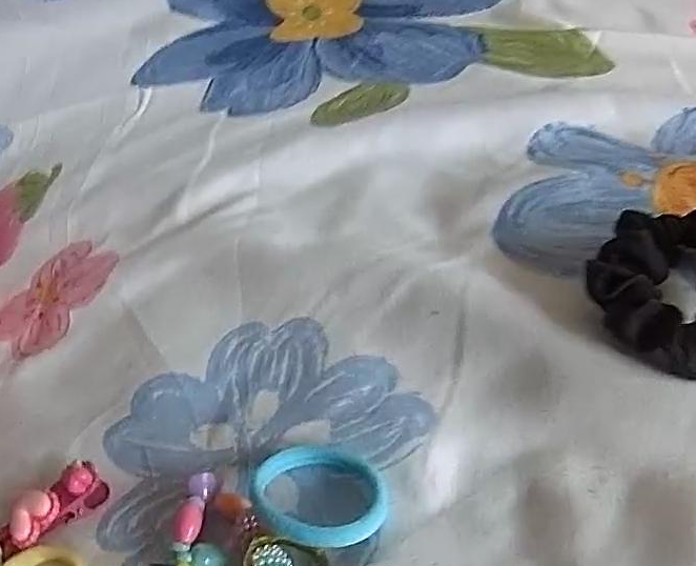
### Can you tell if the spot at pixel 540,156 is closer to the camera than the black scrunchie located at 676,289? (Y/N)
N.

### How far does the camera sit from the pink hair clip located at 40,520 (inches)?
7.3 inches.

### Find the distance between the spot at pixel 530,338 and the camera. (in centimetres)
20.1 centimetres.

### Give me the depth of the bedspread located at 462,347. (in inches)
8.2 inches.

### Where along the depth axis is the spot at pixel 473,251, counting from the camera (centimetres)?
24.5 centimetres.

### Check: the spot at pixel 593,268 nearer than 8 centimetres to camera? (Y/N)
N.

